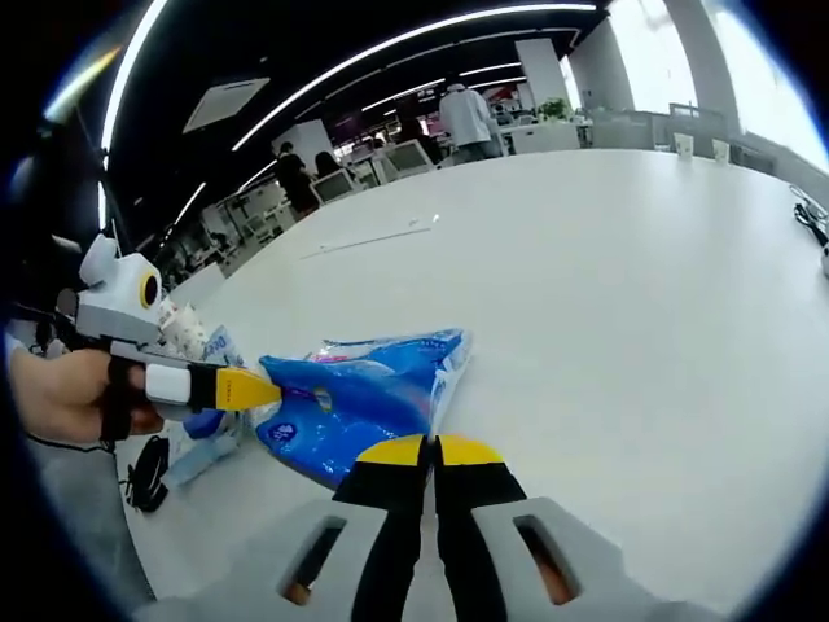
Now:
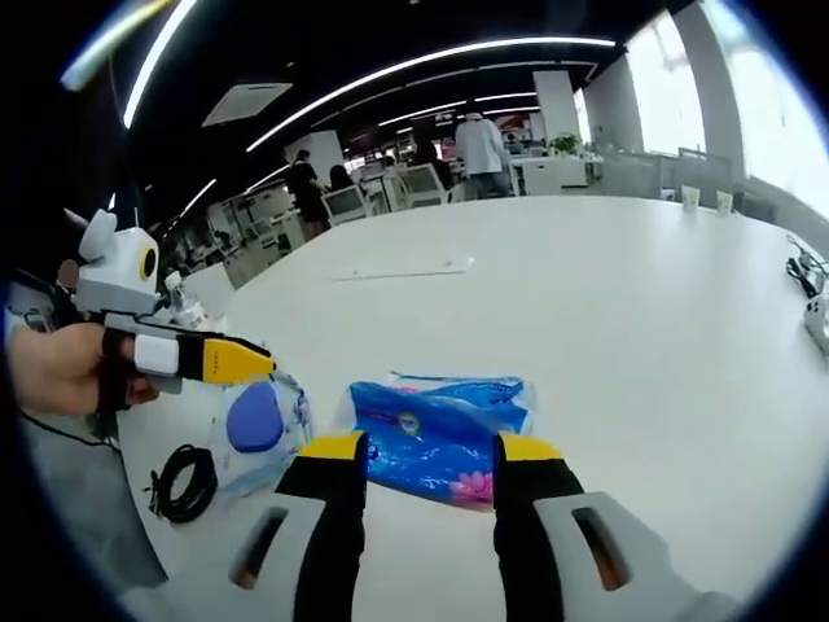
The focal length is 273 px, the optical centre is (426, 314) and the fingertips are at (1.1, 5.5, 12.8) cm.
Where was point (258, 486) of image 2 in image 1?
[200, 471]
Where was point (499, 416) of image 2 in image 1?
[412, 381]
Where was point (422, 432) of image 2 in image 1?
[335, 407]
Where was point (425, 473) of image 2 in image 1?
[330, 456]
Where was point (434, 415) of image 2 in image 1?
[343, 386]
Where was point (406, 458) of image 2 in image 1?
[320, 438]
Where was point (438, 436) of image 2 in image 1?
[349, 410]
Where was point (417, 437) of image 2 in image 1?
[333, 414]
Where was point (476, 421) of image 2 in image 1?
[382, 390]
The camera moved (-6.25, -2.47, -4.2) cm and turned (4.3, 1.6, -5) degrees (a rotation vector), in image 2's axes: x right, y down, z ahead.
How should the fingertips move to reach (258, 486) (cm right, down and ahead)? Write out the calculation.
Same point in image 1: (200, 471)
Lens distortion: too large to triangulate
Depth ≈ 16.2 cm
Right of the camera ≈ -14.1 cm
Down from the camera ≈ 14.4 cm
Offset = (right, down, depth) − fingertips = (-14.1, 14.4, 16.2) − (1.1, 5.5, 12.8) = (-15.2, 8.9, 3.4) cm
Is that point where the fingertips would close? no
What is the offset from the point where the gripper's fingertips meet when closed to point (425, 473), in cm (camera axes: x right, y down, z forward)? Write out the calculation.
Same point in image 1: (330, 456)
Lens distortion: too large to triangulate
Depth ≈ 16.5 cm
Right of the camera ≈ -0.1 cm
Down from the camera ≈ 10.9 cm
Offset = (right, down, depth) − fingertips = (-0.1, 10.9, 16.5) − (1.1, 5.5, 12.8) = (-1.2, 5.4, 3.7) cm
Is that point where the fingertips would close? no
